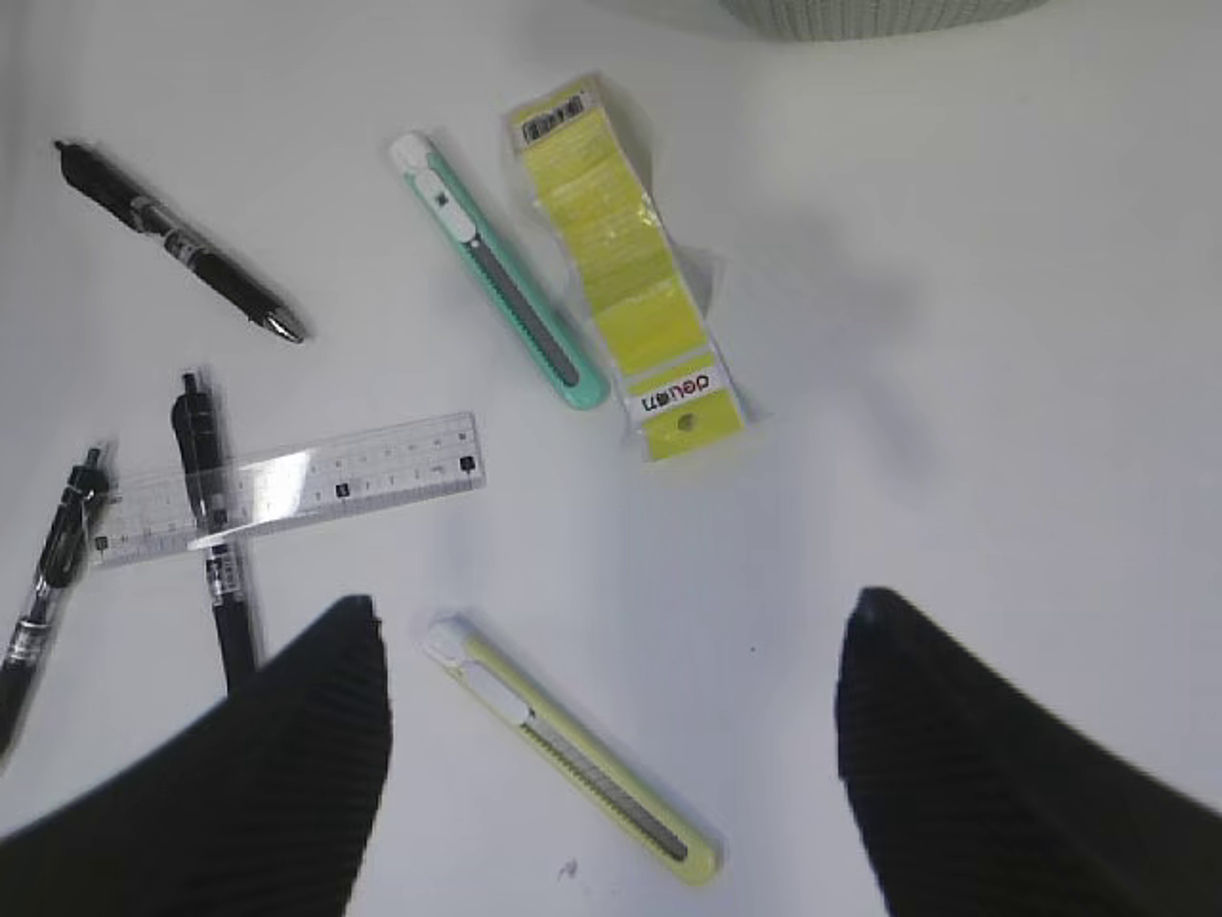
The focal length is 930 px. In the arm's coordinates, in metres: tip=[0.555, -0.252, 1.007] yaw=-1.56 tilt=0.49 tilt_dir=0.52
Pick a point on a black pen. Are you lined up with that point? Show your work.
Black pen: at (83, 167)
Going straight down, the gripper lands at: (747, 491)
Offset right in the image ≈ -0.277 m
Offset up in the image ≈ 0.132 m
Image right, in the arm's axes = (cos(yaw), sin(yaw)) = (cos(-1.56), sin(-1.56)) = (0.011, -1.000)
Image up, in the arm's axes = (-sin(yaw), cos(yaw)) = (1.000, 0.011)
Move = offset right · image right + offset up · image up = -0.277 · (0.011, -1.000) + 0.132 · (1.000, 0.011) = (0.129, 0.278) m
Target = tip + move = (0.555, -0.252) + (0.129, 0.278) = (0.684, 0.026) m
Distance to move = √(0.129² + 0.278²) = 0.306 m
Lined up (within 0.02 m)? 0.306 ≥ 0.02, so no
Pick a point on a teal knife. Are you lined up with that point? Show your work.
Teal knife: at (499, 268)
Going straight down, the gripper lands at: (747, 491)
Offset right in the image ≈ -0.092 m
Offset up in the image ≈ 0.083 m
Image right, in the arm's axes = (cos(yaw), sin(yaw)) = (cos(-1.56), sin(-1.56)) = (0.011, -1.000)
Image up, in the arm's axes = (-sin(yaw), cos(yaw)) = (1.000, 0.011)
Move = offset right · image right + offset up · image up = -0.092 · (0.011, -1.000) + 0.083 · (1.000, 0.011) = (0.082, 0.093) m
Target = tip + move = (0.555, -0.252) + (0.082, 0.093) = (0.637, -0.159) m
Distance to move = √(0.082² + 0.093²) = 0.124 m
Lined up (within 0.02 m)? 0.124 ≥ 0.02, so no
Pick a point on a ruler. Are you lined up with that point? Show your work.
Ruler: at (426, 459)
Going straight down, the gripper lands at: (747, 491)
Offset right in the image ≈ -0.122 m
Offset up in the image ≈ 0.010 m
Image right, in the arm's axes = (cos(yaw), sin(yaw)) = (cos(-1.56), sin(-1.56)) = (0.011, -1.000)
Image up, in the arm's axes = (-sin(yaw), cos(yaw)) = (1.000, 0.011)
Move = offset right · image right + offset up · image up = -0.122 · (0.011, -1.000) + 0.010 · (1.000, 0.011) = (0.009, 0.122) m
Target = tip + move = (0.555, -0.252) + (0.009, 0.122) = (0.564, -0.130) m
Distance to move = √(0.009² + 0.122²) = 0.122 m
Lined up (within 0.02 m)? 0.122 ≥ 0.02, so no
